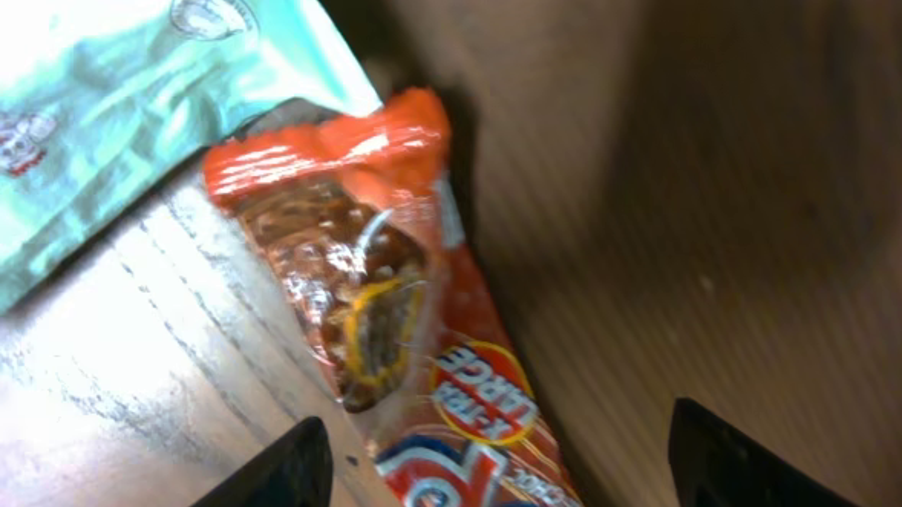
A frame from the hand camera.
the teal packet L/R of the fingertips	left
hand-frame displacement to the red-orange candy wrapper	left 30 mm / up 46 mm / forward 23 mm
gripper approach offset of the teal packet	13 mm
